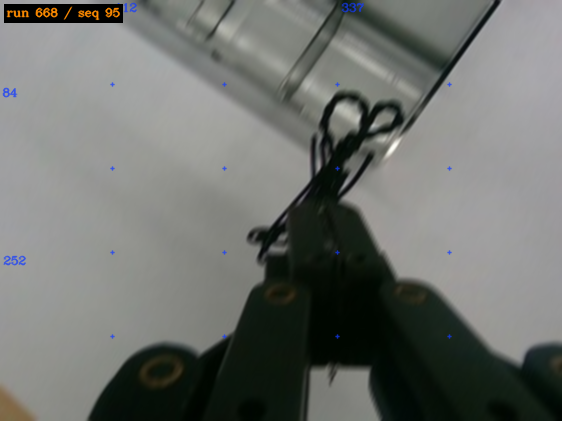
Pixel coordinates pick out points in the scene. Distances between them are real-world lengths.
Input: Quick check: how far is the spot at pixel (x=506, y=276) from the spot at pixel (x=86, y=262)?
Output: Roughly 0.237 meters.
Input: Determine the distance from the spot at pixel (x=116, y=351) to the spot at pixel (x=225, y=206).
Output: Roughly 0.111 meters.
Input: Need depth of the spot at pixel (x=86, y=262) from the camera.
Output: Roughly 0.231 meters.
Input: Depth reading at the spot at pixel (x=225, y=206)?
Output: Roughly 0.218 meters.
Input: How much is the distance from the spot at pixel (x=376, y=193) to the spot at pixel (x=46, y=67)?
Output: Roughly 0.210 meters.
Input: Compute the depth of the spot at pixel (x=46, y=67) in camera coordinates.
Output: Roughly 0.232 meters.
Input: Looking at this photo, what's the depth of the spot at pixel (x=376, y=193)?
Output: Roughly 0.206 meters.
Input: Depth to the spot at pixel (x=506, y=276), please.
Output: Roughly 0.196 meters.
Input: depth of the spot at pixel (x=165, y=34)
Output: Roughly 0.222 meters.
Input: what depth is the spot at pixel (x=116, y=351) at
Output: Roughly 0.230 meters.
